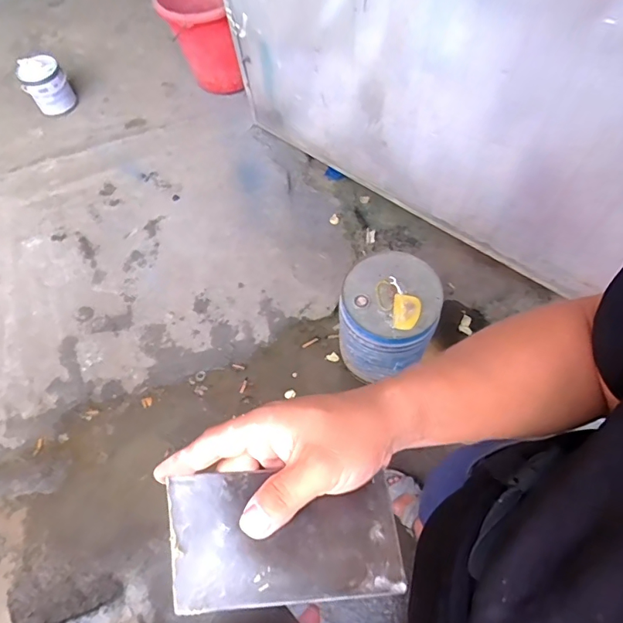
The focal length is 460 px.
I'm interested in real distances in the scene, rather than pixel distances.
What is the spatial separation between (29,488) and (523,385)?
1.51 metres

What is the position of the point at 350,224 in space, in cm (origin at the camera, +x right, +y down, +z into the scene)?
(15.0, -33.5, 176.2)

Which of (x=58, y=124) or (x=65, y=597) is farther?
(x=58, y=124)

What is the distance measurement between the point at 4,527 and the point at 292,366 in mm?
937

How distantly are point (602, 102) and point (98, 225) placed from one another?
1545 mm

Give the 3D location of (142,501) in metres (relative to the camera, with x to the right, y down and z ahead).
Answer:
(-0.470, 0.528, 1.272)

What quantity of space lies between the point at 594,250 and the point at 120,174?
1.61 meters

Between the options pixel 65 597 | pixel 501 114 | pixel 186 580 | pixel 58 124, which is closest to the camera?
pixel 186 580

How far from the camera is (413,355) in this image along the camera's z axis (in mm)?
1267

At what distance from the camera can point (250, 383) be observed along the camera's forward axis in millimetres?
1483

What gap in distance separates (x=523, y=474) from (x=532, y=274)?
1.22 m

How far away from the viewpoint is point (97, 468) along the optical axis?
1.36 metres

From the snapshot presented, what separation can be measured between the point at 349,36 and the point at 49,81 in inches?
52.98

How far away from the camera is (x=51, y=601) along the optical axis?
121.7cm

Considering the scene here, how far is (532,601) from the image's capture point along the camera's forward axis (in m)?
0.26

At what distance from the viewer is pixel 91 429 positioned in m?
1.45

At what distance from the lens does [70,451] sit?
1.42 metres

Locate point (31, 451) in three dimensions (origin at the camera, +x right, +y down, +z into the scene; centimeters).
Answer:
(-86.6, 43.4, 141.2)

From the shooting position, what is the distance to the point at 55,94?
73.64 inches

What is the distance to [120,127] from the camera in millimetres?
1921

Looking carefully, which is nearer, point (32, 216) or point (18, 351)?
point (18, 351)

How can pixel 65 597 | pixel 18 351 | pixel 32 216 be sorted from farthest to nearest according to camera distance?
pixel 32 216, pixel 18 351, pixel 65 597
